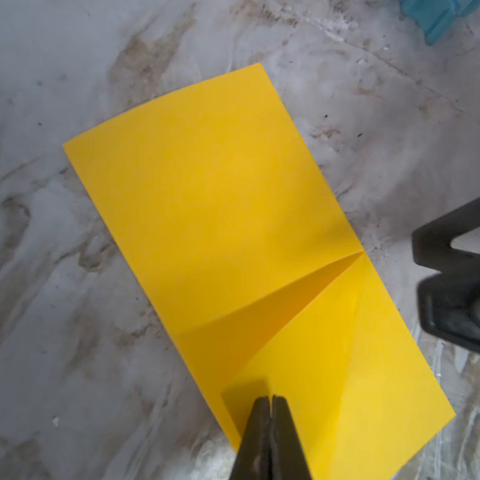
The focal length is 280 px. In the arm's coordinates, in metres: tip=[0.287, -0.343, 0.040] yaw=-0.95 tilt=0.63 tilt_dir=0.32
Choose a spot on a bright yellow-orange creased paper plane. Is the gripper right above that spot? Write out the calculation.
Bright yellow-orange creased paper plane: pixel (200, 175)
Going straight down, the gripper lands at: (257, 393)
Offset right in the picture ≈ -0.026 m
Offset up in the picture ≈ 0.090 m
Picture right, in the arm's axes = (cos(yaw), sin(yaw)) = (cos(-0.95), sin(-0.95)) = (0.582, -0.813)
Picture up, in the arm's axes = (-sin(yaw), cos(yaw)) = (0.813, 0.582)
Move = offset right × picture right + offset up × picture up = -0.026 × (0.582, -0.813) + 0.090 × (0.813, 0.582) = (0.058, 0.074) m
Goal = tip + move = (0.287, -0.343) + (0.058, 0.074) = (0.345, -0.269) m
Distance to move = √(0.058² + 0.074²) = 0.094 m
Lined up (within 0.02 m)? 0.094 ≥ 0.02, so no
